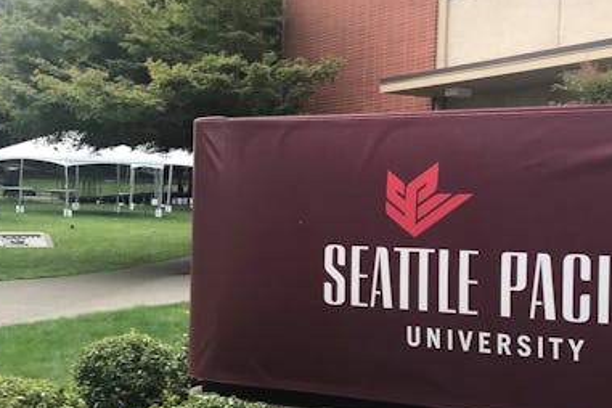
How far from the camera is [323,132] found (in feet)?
13.5

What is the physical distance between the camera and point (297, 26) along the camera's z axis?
1936 cm

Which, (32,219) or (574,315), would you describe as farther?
(32,219)

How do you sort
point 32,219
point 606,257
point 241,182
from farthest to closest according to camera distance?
point 32,219, point 241,182, point 606,257

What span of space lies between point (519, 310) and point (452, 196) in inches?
20.6

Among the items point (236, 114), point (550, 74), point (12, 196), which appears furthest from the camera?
point (12, 196)

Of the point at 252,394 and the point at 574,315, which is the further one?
the point at 252,394

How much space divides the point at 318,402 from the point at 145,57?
14.0 meters

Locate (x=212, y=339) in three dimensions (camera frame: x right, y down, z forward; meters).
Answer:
(-0.43, 0.62, 4.37)

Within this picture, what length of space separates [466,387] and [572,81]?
8.05m

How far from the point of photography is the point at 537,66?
13691mm

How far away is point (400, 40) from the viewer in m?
17.6

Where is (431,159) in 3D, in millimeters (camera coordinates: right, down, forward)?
(509, -179, 3903)

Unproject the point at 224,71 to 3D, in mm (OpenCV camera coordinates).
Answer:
(-1458, -2351, 17096)

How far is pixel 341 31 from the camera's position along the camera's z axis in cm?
1846

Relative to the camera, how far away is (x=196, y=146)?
4.43 m

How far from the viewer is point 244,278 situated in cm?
429

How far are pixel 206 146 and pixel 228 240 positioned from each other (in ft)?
1.48

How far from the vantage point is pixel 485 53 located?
1598cm

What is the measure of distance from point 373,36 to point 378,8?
0.51 m

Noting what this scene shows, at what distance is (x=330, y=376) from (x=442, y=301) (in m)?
0.62

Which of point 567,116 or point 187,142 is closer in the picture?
point 567,116

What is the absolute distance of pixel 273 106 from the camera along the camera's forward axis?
17.5 meters
